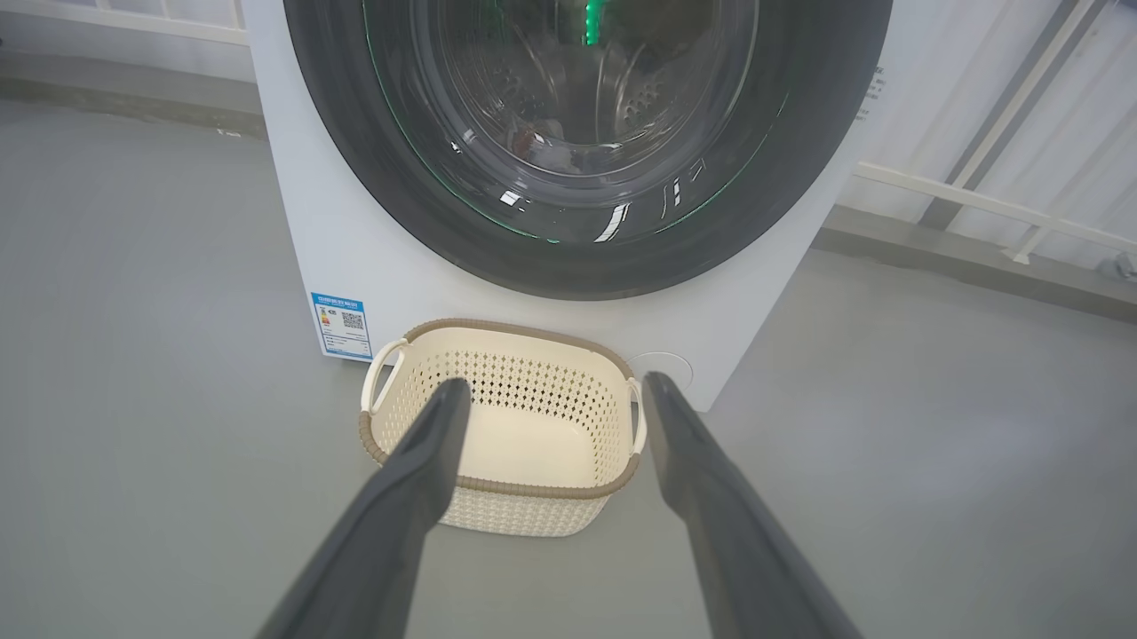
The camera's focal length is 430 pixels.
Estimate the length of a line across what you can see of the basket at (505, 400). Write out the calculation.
Actual size ≈ 23.0 cm
Opposite edges: (487, 530), (516, 326)
Apparent size = √((516 - 487)² + (530 - 326)²) = 206 px
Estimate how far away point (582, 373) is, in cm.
56.6
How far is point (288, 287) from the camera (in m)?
0.714
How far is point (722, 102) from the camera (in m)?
0.386
